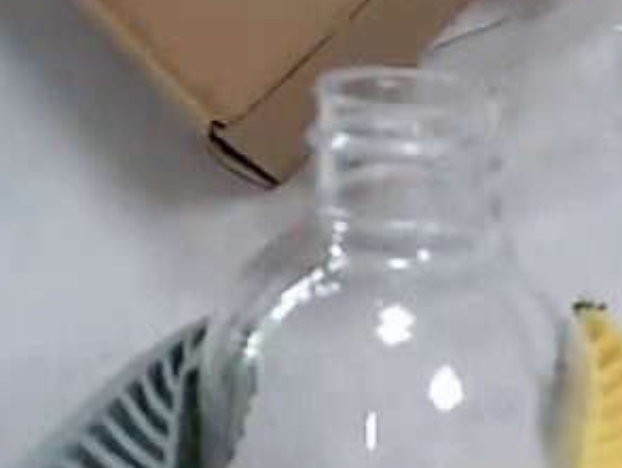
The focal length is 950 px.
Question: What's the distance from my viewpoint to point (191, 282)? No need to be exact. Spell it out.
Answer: twenty-six centimetres

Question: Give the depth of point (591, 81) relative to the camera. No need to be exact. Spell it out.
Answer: twenty-four centimetres

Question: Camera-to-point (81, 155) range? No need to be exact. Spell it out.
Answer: twenty-eight centimetres

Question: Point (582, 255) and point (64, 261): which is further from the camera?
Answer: point (64, 261)

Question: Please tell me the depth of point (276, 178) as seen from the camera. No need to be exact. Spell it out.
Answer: twenty-five centimetres

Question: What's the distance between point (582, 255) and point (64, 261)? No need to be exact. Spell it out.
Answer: fourteen centimetres

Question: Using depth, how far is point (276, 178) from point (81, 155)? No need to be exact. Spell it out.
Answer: six centimetres

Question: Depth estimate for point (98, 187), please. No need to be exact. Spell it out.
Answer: twenty-seven centimetres

